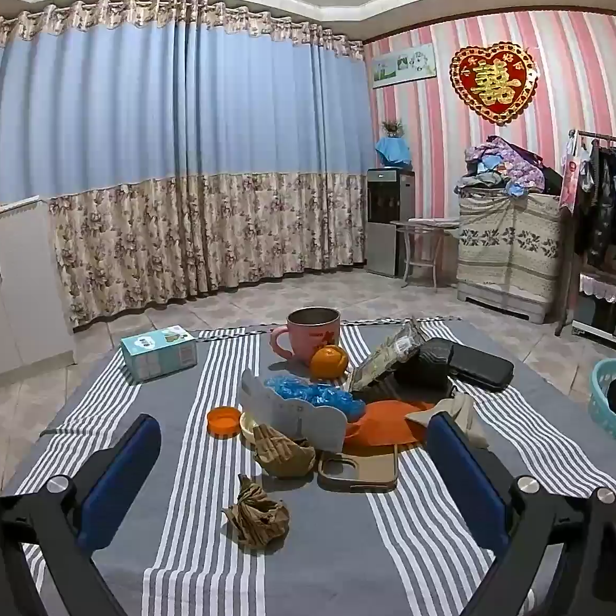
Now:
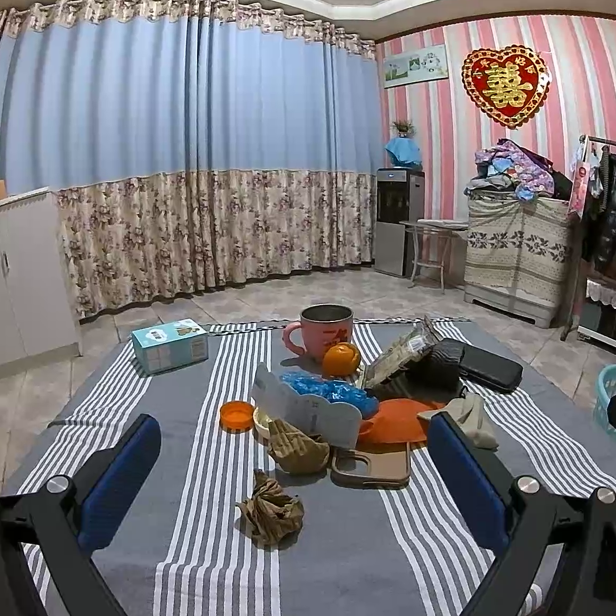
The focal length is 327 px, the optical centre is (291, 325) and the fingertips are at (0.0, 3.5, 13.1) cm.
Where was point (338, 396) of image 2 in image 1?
[322, 399]
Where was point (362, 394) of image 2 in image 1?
[348, 397]
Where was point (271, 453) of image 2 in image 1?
[256, 458]
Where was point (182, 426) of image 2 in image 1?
[171, 431]
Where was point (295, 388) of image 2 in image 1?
[279, 393]
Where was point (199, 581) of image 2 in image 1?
[186, 586]
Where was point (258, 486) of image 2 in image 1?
[242, 491]
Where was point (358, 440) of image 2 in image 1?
[345, 443]
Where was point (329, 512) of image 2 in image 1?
[315, 517]
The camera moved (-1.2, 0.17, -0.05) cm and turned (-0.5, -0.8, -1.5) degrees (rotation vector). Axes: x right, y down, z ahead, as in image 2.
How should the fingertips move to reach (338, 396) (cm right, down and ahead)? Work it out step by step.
In image 1: (322, 399)
Lens distortion: small
Without the rotation = (322, 399) rotated by (0.5, 0.8, 1.5) degrees = (325, 397)
Shift in x = 325 - 338 = -13 px
Pixels from centre = 325 - 291 = 34 px
Depth = (focal length * move right - pixels from centre * move ahead) / shift = (327 * (-1.2) - 34 * (-0.05)) / (-13) = (-392.4 - (-1.7)) / (-13) = -390.7 / (-13) = 30.1 cm
Right of the camera = (x - centre x) * depth / focal length = (338 - 291) * 30.1 / 327 = 4.3 cm
Down from the camera = (y - centre y) * depth / focal length = (396 - 325) * 30.1 / 327 = 6.5 cm
From the fingertips = (right, down, depth) - fingertips = (4.3, 6.5, 30.1) - (0.0, 3.5, 13.1) = (4.3, 3.0, 17.0) cm
Between the fingers? no
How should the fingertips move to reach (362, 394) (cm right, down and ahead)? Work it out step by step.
In image 1: (348, 397)
Lens distortion: too large to triangulate
Depth: about 32.3 cm
Right of the camera: about 7.2 cm
Down from the camera: about 7.0 cm
From the fingertips = (right, down, depth) - fingertips = (7.2, 7.0, 32.3) - (0.0, 3.5, 13.1) = (7.2, 3.5, 19.2) cm
Between the fingers? no
